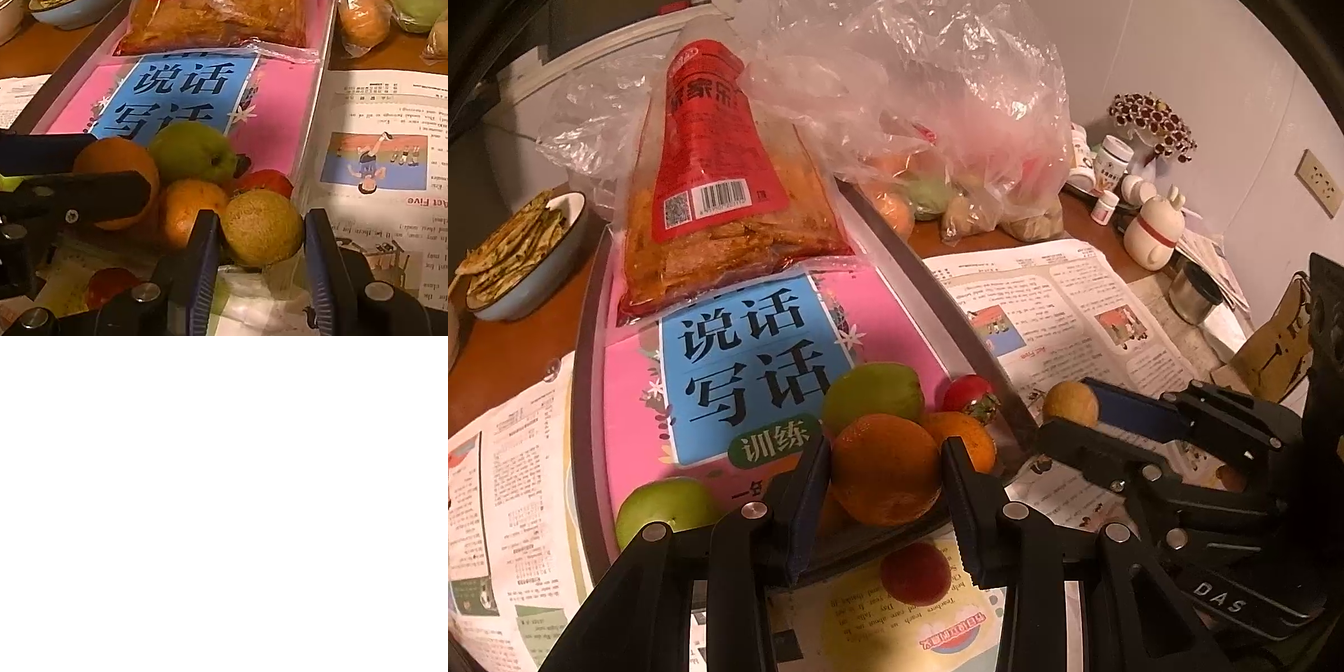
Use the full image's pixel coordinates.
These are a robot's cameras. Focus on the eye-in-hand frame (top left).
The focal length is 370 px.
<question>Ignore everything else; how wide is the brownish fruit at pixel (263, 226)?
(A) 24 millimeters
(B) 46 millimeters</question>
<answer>A</answer>
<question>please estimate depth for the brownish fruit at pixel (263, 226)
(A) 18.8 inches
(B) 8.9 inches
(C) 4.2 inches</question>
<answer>C</answer>
